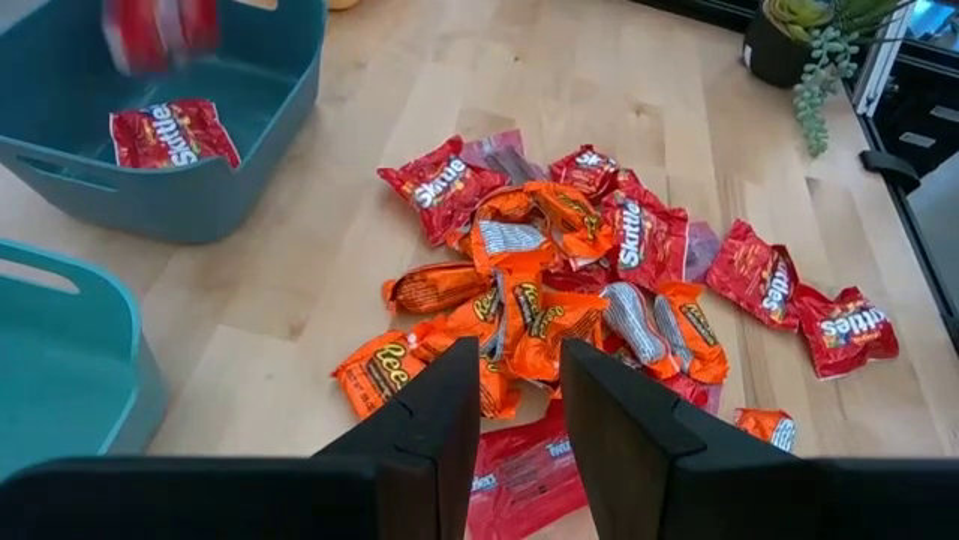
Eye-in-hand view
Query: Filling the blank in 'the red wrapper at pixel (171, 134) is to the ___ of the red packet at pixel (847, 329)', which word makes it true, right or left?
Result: Left
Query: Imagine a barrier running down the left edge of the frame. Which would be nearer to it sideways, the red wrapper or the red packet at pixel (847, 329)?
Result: The red wrapper
